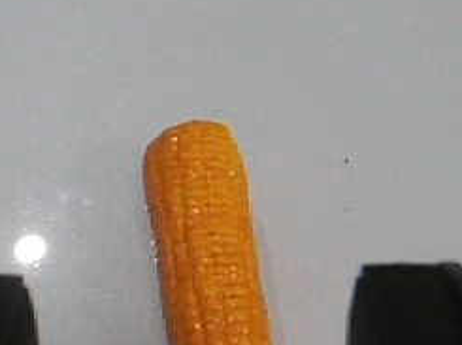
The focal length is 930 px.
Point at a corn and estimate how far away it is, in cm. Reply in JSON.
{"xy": [197, 183], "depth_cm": 37.6}
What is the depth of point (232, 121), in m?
0.45
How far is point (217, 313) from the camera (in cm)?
34.3
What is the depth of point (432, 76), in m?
0.46
